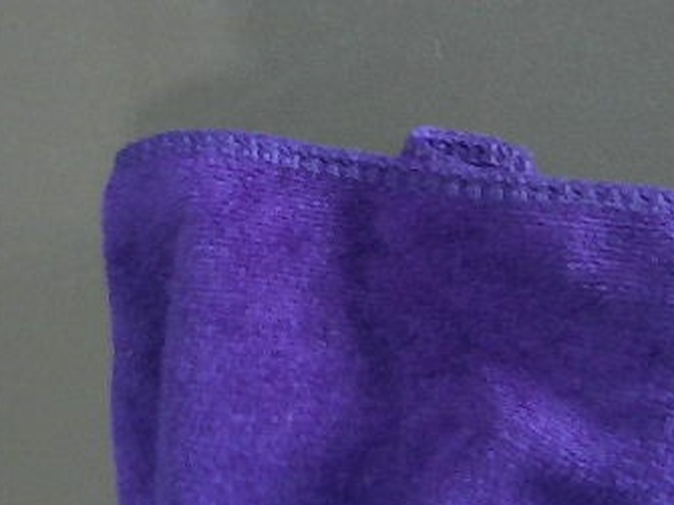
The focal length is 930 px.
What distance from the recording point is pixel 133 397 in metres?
0.186

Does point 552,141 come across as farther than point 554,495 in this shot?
Yes

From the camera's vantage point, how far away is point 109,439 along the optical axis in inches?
8.36

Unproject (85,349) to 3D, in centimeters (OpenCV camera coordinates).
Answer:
(-5.5, 2.1, 21.1)

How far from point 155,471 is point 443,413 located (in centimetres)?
5.4

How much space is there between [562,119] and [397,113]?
34mm

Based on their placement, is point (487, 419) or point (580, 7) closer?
point (487, 419)

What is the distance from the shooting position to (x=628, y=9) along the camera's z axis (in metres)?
0.181

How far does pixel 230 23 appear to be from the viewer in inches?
7.74

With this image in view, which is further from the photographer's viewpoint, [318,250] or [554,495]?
[318,250]

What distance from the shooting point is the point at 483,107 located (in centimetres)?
18.8

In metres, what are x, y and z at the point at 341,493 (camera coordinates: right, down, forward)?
(0.001, 0.043, 0.169)

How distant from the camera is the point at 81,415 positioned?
21.3 centimetres

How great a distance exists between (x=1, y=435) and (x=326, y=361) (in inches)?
3.44

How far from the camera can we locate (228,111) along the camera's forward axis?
19.9cm

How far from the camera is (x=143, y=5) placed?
0.655 ft

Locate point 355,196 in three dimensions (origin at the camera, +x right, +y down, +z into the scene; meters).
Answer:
(0.003, -0.011, 0.177)

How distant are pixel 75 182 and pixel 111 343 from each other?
36mm

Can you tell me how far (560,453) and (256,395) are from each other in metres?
0.055

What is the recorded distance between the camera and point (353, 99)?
0.193 metres

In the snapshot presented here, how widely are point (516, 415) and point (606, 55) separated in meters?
0.076
